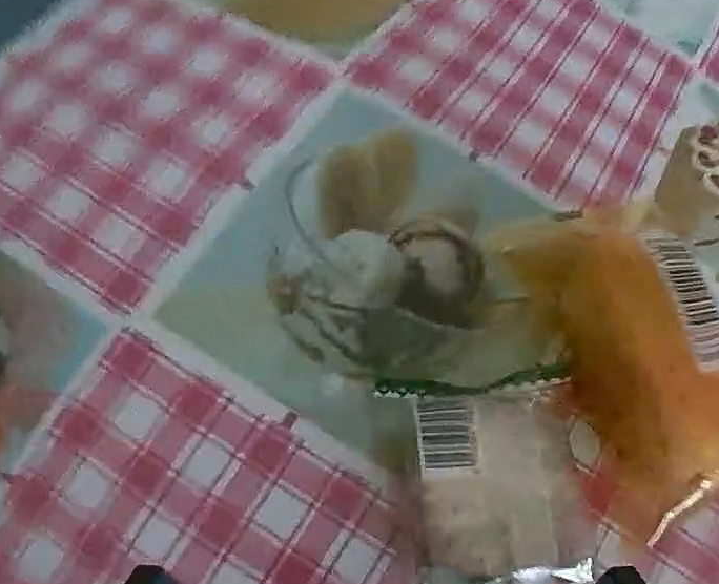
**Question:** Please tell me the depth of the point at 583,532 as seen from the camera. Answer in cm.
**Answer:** It's roughly 16.4 cm from the lens.

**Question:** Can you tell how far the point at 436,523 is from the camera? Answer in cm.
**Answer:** Roughly 16.1 cm from the viewpoint.

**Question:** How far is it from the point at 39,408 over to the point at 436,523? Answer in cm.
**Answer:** Close to 12.4 cm.

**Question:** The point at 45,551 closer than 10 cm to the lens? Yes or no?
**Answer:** no

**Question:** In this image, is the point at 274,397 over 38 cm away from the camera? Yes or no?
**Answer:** no

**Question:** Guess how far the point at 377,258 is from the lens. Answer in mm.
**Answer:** Around 213 mm.

